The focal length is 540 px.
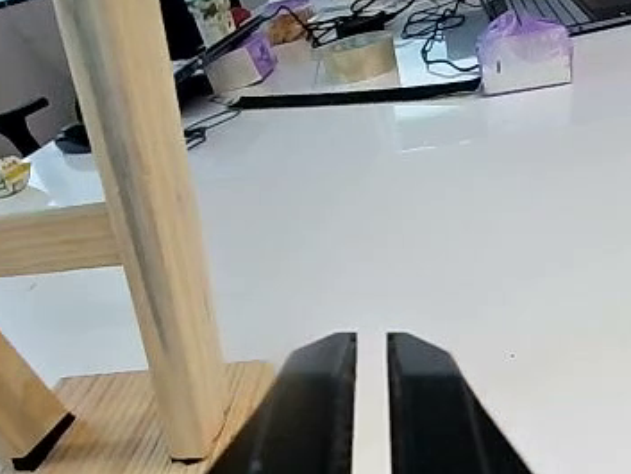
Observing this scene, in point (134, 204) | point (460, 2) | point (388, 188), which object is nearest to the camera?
point (134, 204)

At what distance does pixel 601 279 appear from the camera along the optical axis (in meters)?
0.298

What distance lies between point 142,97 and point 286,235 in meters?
0.275

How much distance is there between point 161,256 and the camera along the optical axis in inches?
8.57

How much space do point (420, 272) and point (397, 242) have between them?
0.165ft

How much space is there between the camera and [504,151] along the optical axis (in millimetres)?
484

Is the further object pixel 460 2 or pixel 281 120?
pixel 460 2

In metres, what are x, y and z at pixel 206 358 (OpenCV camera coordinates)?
(-0.049, 0.056, 0.251)

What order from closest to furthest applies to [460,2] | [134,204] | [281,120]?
[134,204] → [281,120] → [460,2]

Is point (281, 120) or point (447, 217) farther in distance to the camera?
point (281, 120)

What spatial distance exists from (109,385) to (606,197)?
1.143 feet

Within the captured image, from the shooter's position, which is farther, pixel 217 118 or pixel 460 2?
pixel 460 2

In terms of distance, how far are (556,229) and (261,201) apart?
0.288 metres

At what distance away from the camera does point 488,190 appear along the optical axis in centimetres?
43.4

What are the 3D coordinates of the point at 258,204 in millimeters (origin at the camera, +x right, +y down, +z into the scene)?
(-53, -29, 545)

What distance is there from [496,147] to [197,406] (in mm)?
369

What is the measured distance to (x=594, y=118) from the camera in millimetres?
488

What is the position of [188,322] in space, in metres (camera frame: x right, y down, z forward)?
(-0.052, 0.036, 0.235)

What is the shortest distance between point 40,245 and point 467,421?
20.8 centimetres

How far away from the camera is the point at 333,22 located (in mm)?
1203

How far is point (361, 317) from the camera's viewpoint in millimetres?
339

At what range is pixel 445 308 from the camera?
1.053 feet

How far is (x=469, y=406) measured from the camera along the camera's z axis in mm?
70
